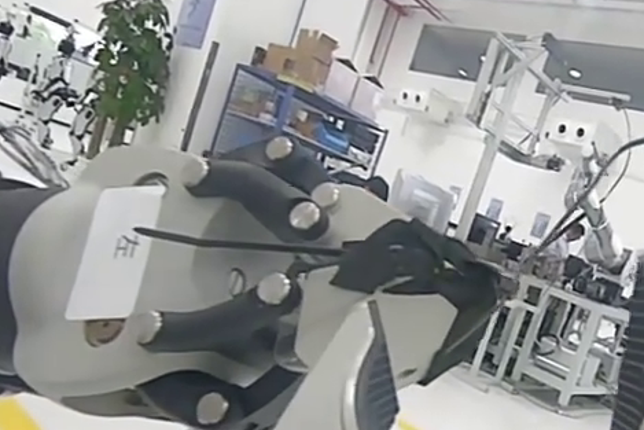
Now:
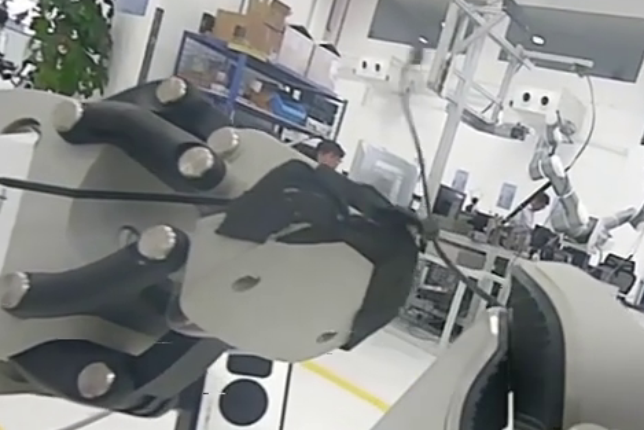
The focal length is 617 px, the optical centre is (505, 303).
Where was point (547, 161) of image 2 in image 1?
[582, 192]
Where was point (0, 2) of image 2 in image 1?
[68, 34]
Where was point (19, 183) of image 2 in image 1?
[151, 231]
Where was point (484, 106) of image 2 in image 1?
[520, 138]
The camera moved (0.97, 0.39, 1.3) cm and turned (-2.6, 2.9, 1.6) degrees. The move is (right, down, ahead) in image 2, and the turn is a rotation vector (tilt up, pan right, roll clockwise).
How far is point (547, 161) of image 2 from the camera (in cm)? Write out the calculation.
Match in image 1: (582, 192)
Lens distortion: small
Corrected for the turn = (582, 192) rotated by (2.6, -2.9, -1.6) degrees = (547, 162)
Shift in y = 162 − 161 = 1 px, too small to triangulate
Depth ≈ 397.4 cm
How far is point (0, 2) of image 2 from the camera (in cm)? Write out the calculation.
Match in image 1: (68, 34)
Lens distortion: small
Corrected for the turn = (68, 34) rotated by (2.6, -2.9, -1.6) degrees = (1, 2)
Shift in x = 1 − 0 = 1 px, too small to triangulate
Depth ≈ 560.8 cm
